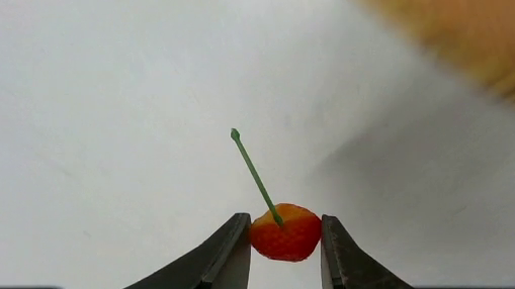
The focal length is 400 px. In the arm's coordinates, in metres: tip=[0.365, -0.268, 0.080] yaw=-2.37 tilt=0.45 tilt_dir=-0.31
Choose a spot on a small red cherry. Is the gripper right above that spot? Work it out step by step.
Small red cherry: at (284, 232)
Where the gripper would land: (285, 224)
Error right in the picture ≈ 0.003 m
Error up in the picture ≈ 0.006 m (measured in the arm's xy plane; from this camera angle, the point appears below the landing spot)
Picture right, in the arm's axes = (cos(yaw), sin(yaw)) = (cos(-2.37), sin(-2.37)) = (-0.717, -0.697)
Picture up, in the arm's axes = (-sin(yaw), cos(yaw)) = (0.697, -0.717)
Move = error right * picture right + error up * picture up = 0.003 * (-0.717, -0.697) + 0.006 * (0.697, -0.717) = (0.002, -0.006) m
New position = tip + move = (0.365, -0.268) + (0.002, -0.006) = (0.367, -0.274) m
Length of the move = sqrt(0.002^2 + (-0.006)^2) = 0.006 m
Lined up (within 0.02 m)? 0.006 < 0.02, so yes
